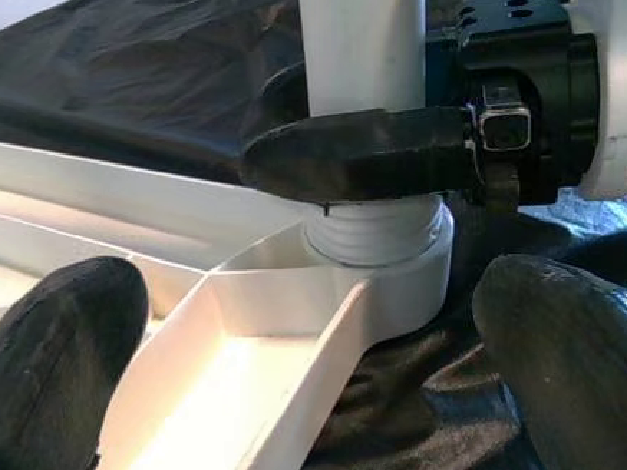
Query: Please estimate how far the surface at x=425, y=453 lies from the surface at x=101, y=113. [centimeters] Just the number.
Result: 30.1
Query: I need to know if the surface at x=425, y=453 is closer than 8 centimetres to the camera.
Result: no
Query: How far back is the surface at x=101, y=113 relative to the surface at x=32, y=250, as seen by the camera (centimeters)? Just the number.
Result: 13.4
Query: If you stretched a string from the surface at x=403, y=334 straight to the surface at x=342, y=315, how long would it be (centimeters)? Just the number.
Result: 3.5
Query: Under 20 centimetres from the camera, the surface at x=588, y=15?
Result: yes
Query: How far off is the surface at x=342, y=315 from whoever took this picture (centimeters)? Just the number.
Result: 17.7
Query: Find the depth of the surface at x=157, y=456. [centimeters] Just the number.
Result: 17.0
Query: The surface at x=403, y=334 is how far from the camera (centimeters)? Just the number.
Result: 20.3
